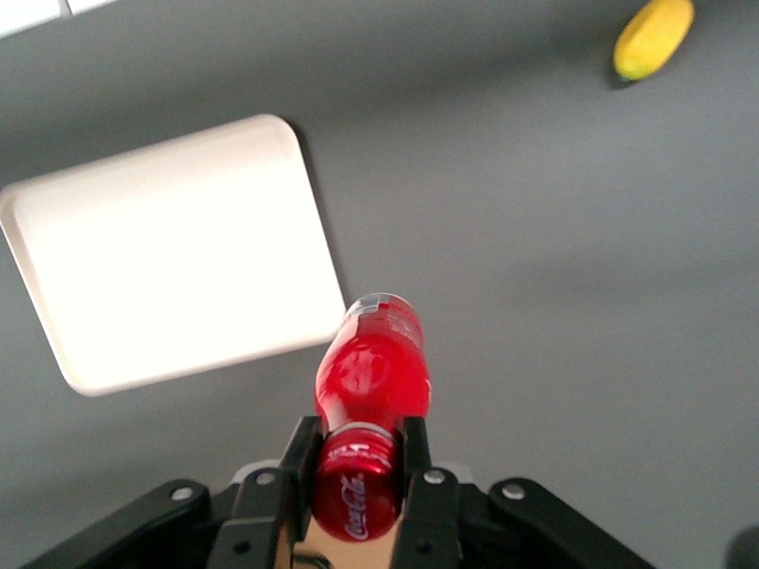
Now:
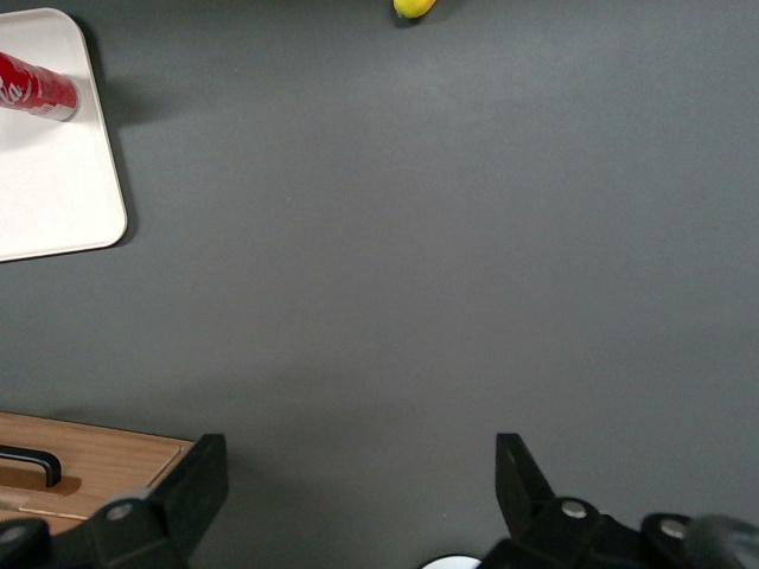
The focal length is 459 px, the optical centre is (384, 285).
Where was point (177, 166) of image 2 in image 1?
[402, 259]
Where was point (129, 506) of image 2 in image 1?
on the gripper
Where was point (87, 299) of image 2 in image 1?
hidden
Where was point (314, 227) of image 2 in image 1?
[547, 302]
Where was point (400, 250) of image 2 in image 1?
[637, 316]
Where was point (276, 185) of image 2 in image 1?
[506, 266]
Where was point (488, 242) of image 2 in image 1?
[731, 296]
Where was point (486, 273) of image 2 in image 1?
[731, 328]
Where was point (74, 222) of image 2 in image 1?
[302, 326]
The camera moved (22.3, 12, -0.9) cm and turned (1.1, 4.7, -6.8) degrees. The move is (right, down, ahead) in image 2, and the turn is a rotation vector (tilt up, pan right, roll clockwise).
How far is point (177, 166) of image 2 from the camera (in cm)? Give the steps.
In image 1: (402, 259)
Lens distortion: small
Corrected for the turn = (402, 259) rotated by (-1.1, -4.7, 6.8) degrees = (367, 268)
Shift in x = 367 - 177 = 190 px
Pixels from centre = 367 - 384 = -17 px
Depth = (focal length * move right - pixels from centre * move ahead) / shift = (459 * 22.3 - (-17) * (-0.9)) / 190 = (10235.7 - 15.3) / 190 = 10220.4 / 190 = 53.8 cm
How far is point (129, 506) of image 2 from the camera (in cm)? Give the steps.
In image 1: it moves with the camera, so can't triangulate
Depth: about 10.2 cm
